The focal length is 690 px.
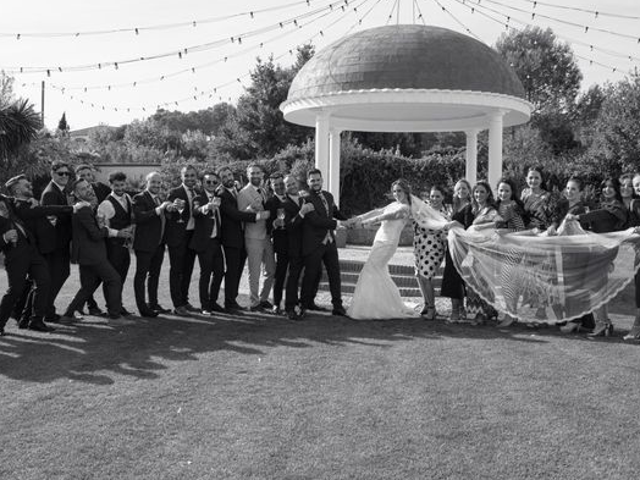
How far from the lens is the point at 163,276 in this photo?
13992 millimetres

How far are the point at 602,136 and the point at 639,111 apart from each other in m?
1.72

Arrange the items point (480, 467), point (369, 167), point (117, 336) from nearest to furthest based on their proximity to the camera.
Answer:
point (480, 467) → point (117, 336) → point (369, 167)

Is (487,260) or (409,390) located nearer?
(409,390)

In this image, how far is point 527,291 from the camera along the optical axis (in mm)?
8739

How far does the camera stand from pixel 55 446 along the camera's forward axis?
468cm

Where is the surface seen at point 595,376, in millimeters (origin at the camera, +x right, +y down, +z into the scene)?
(2555, 1267, 6452)

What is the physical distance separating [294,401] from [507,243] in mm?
4264

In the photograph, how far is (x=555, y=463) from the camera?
4452 millimetres

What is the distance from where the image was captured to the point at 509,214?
9.02 metres

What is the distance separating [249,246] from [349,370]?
3.79 metres

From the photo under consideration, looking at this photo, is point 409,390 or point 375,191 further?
point 375,191

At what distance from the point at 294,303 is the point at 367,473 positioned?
5.33 metres

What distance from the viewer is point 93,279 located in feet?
29.3

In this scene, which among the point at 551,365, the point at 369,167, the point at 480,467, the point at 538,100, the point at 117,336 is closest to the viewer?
the point at 480,467

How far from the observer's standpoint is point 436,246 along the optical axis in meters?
9.53

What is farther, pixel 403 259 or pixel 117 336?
pixel 403 259

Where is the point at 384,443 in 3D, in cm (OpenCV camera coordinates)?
(44, 140, 479)

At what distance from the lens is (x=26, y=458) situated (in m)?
4.47

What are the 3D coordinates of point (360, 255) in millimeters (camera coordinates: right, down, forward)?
(810, 312, 13663)

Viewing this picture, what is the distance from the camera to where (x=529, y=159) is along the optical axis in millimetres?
32500

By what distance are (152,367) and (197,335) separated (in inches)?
60.4

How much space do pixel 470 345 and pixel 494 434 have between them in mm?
2862
